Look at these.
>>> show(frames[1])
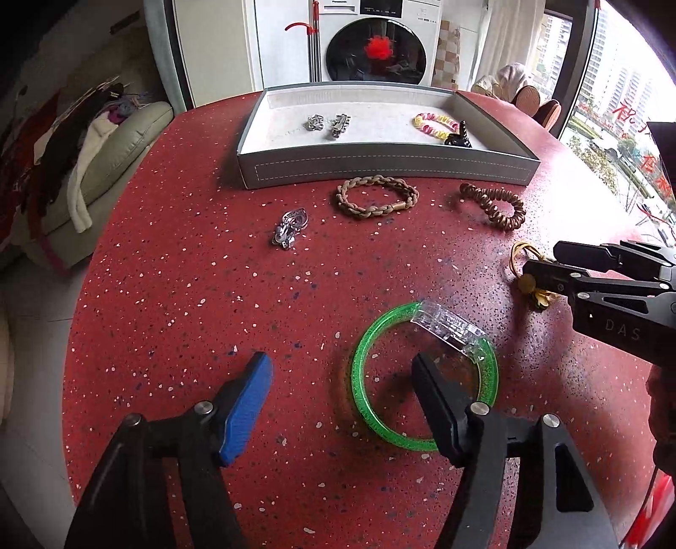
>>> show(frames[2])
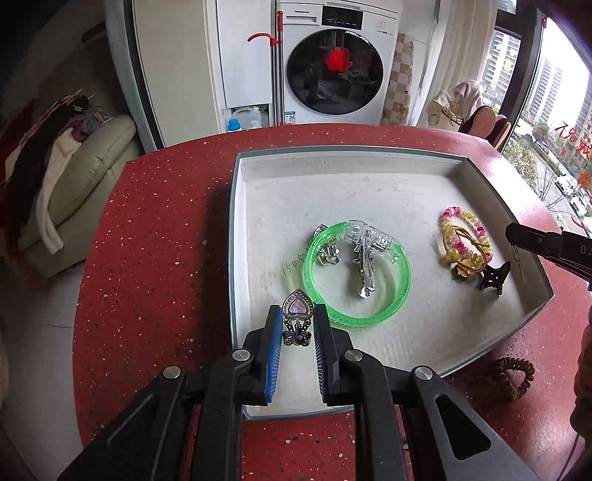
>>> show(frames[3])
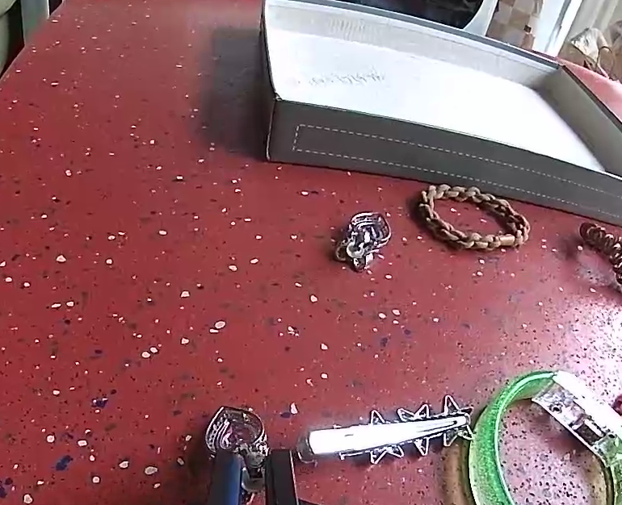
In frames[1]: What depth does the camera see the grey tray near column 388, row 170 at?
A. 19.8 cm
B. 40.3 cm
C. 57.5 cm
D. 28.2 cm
A.

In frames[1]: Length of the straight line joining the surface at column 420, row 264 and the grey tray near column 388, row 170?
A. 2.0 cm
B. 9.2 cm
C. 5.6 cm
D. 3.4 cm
B.

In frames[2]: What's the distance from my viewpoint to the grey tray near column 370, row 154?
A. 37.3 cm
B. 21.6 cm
B.

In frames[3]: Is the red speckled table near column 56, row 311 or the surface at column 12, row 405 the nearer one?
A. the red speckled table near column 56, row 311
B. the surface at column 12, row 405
B.

